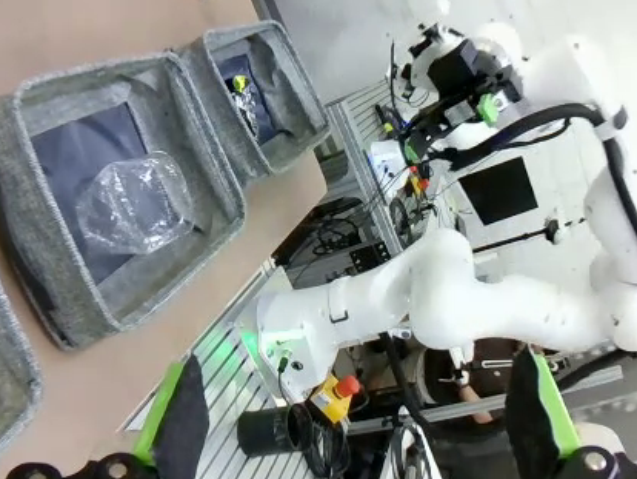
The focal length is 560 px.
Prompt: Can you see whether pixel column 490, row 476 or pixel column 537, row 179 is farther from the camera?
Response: pixel column 537, row 179

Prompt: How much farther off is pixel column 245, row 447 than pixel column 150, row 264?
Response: 0.29 m

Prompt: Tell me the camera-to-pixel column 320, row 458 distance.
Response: 1.06 m

